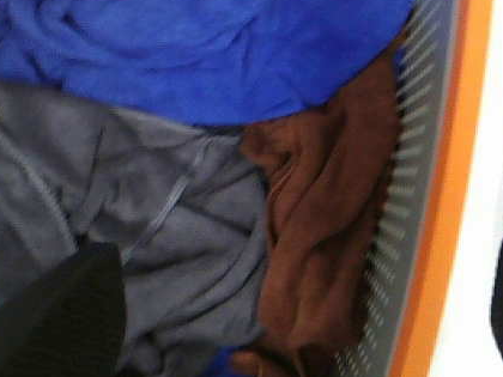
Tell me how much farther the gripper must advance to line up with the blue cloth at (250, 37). Approximately 26.3cm.
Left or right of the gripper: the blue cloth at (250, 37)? Easy: left.
